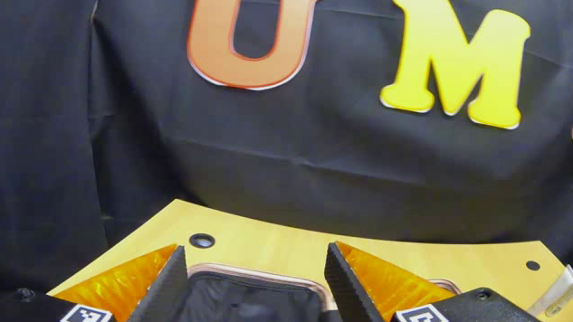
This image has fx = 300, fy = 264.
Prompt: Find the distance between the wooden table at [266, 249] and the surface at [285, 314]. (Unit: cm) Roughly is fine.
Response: 21 cm or so.

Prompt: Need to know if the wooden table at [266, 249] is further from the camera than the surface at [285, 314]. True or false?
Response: true

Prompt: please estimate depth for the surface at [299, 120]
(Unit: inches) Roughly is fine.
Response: 22 in.

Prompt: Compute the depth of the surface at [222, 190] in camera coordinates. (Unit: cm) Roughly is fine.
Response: About 63 cm from the camera.

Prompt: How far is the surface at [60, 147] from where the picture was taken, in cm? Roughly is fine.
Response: Depth: 52 cm.

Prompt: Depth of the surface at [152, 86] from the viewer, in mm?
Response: It's 570 mm away.

